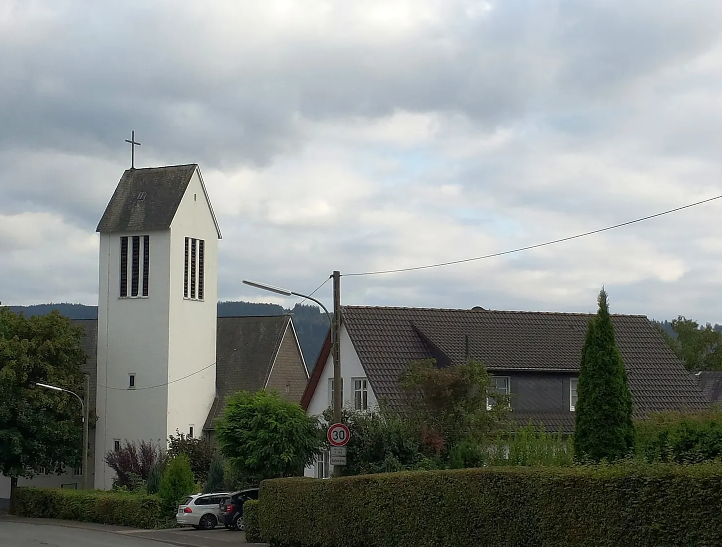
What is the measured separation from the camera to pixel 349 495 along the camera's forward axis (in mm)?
27081

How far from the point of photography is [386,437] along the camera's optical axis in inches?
1324

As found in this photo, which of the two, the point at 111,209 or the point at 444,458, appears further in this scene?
the point at 111,209

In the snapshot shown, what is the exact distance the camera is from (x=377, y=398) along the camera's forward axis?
40583 millimetres

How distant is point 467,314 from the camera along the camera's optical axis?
47135mm

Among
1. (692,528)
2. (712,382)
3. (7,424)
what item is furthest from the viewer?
(712,382)

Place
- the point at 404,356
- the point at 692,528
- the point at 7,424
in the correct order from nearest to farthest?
the point at 692,528
the point at 404,356
the point at 7,424

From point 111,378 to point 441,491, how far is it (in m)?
48.5

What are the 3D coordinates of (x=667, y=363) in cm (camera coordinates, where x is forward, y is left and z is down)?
(4840, -1303, 382)

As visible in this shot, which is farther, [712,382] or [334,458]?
[712,382]

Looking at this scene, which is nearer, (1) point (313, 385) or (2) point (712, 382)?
(1) point (313, 385)

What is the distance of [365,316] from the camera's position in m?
44.3

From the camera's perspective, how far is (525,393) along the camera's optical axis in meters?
44.8

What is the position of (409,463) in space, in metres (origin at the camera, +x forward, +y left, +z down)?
(33.73, -1.45, 5.65)

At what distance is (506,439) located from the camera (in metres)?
34.9

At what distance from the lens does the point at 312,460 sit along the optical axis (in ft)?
122

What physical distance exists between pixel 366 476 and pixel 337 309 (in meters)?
4.61

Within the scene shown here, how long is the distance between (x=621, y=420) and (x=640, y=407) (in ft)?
52.2

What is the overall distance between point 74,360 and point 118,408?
5.18 metres

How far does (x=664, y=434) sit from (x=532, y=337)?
756 inches

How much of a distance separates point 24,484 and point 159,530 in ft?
113

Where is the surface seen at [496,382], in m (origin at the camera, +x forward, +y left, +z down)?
(44.16, -5.26, 4.24)

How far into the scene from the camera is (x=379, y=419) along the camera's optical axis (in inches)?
1345
